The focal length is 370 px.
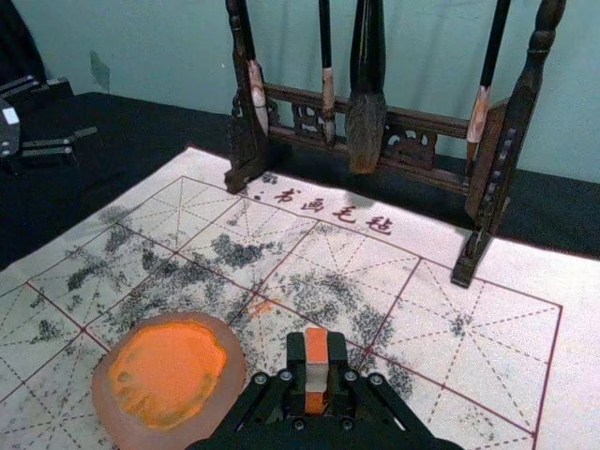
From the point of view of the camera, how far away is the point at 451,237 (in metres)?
0.317

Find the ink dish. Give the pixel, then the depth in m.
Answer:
[107,394], 0.234 m

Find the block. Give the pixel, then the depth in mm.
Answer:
(316, 344), 156 mm

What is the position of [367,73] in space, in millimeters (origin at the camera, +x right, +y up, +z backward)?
(48, 105, -254)

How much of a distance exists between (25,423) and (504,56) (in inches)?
18.61

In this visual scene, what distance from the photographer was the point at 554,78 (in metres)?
0.323

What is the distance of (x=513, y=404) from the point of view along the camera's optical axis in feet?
0.695

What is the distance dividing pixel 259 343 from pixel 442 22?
332mm

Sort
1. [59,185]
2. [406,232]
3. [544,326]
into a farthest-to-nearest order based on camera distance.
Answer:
[59,185] → [406,232] → [544,326]

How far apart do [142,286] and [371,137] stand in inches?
9.06

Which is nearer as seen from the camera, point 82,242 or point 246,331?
point 246,331

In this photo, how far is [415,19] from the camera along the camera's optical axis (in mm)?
355

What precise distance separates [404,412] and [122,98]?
741 mm

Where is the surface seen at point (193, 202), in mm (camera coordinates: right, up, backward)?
(-114, 24, -405)

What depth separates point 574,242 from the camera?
0.297 m

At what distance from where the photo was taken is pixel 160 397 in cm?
22.8

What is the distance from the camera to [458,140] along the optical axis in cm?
38.9

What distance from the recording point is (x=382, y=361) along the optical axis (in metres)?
0.241

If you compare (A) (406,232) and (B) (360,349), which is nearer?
(B) (360,349)
